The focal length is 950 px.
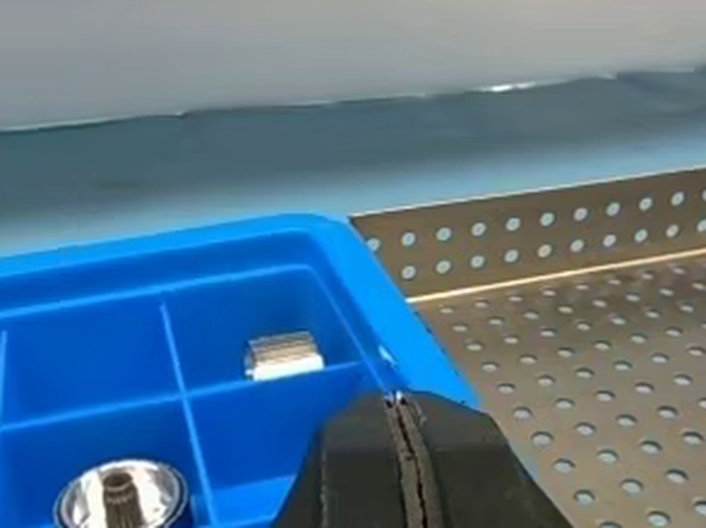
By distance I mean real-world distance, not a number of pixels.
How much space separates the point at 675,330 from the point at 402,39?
0.946ft

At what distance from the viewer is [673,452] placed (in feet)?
0.996

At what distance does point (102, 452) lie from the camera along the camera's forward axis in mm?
252

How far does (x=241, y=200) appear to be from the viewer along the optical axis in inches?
19.03

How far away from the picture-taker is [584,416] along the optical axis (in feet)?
1.041

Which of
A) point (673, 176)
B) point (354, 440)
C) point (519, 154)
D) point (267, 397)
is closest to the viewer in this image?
point (354, 440)

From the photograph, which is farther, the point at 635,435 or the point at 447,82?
the point at 447,82

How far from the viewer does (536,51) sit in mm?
616

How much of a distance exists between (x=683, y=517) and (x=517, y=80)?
396 mm

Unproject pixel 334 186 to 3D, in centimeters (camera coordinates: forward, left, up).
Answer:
(49.4, 1.0, 4.0)

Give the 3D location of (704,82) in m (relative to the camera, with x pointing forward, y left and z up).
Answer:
(0.622, -0.225, 0.116)

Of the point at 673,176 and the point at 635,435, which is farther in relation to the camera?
the point at 673,176

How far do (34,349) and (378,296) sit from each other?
0.361ft

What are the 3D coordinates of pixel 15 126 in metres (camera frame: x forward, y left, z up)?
(0.575, 0.207, 0.085)

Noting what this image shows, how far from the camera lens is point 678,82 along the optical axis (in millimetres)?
624

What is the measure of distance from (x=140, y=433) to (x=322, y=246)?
85 millimetres

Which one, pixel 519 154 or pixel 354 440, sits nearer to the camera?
pixel 354 440

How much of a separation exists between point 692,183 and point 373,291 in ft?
0.715

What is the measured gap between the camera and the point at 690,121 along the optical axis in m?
0.564

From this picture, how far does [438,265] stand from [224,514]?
0.569 feet

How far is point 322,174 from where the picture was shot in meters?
0.506

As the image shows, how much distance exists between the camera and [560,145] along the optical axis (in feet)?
1.756

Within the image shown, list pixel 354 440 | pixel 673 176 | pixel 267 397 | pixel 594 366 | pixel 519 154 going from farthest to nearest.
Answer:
pixel 519 154 → pixel 673 176 → pixel 594 366 → pixel 267 397 → pixel 354 440
